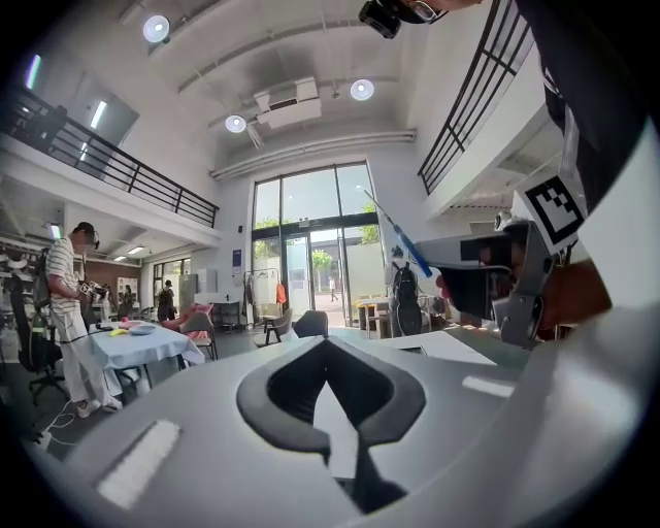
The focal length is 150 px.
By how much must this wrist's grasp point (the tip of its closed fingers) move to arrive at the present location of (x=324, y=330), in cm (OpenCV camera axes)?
(-3.6, 60.5, 131.0)

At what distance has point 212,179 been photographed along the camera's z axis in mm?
4062

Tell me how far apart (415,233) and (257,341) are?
3.905 meters

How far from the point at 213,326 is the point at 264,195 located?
4224mm

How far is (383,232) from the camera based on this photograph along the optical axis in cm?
366.6

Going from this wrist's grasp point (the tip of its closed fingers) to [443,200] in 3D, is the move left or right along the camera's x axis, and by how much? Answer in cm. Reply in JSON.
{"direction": "right", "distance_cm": 245.9}

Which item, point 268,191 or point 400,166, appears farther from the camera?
point 268,191

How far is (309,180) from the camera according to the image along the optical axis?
14.493 feet

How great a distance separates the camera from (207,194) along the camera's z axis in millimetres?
3900

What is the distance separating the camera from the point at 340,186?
423.5cm

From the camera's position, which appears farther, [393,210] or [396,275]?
[393,210]

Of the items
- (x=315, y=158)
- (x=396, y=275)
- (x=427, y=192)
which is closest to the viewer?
(x=396, y=275)

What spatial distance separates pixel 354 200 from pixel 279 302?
130.29 inches

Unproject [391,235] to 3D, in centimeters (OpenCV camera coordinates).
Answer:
(157.0, -64.9, 362.1)

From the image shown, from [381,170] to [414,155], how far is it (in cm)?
124.8

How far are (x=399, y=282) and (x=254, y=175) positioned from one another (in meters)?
5.052

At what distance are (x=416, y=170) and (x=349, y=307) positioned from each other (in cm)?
421.1

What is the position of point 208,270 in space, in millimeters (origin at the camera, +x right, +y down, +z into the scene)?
(-3401, 249, 3845)

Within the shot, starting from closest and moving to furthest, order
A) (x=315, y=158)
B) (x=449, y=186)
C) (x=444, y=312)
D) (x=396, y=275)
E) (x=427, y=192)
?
(x=396, y=275), (x=449, y=186), (x=444, y=312), (x=427, y=192), (x=315, y=158)

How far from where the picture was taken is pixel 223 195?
14.311ft

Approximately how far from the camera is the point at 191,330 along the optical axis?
1600mm

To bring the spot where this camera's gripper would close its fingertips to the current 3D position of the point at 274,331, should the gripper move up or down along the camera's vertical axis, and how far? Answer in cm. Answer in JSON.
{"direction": "down", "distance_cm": 75.7}

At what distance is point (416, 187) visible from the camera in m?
3.631

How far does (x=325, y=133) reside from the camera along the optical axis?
400.4cm

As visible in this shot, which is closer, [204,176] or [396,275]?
[396,275]

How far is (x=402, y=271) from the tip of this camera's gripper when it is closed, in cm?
217.1

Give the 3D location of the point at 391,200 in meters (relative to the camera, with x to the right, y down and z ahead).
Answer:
(1.655, -1.592, 3.699)
